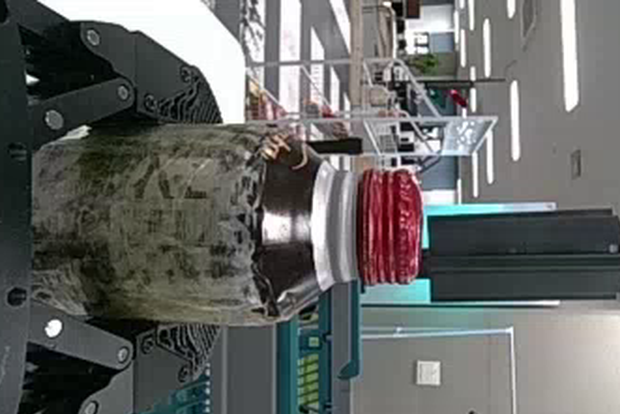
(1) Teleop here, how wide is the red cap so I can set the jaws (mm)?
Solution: 21
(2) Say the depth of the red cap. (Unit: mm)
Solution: 134
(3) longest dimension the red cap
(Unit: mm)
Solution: 40
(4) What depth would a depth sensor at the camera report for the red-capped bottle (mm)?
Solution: 116
